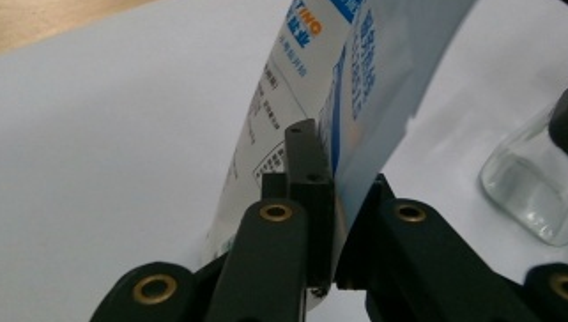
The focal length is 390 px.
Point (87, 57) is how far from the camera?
~24.9 cm
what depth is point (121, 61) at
~25.5 cm
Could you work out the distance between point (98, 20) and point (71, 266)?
~17.7 cm
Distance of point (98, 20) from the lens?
~26.9 cm
